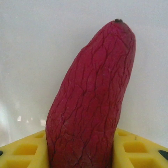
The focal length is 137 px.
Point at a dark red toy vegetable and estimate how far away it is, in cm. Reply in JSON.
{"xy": [92, 91], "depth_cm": 6.0}
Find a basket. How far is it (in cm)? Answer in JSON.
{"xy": [18, 53], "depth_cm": 8.9}
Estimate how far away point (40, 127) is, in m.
0.103
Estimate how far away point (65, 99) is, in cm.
6.3
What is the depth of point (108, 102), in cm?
6.0
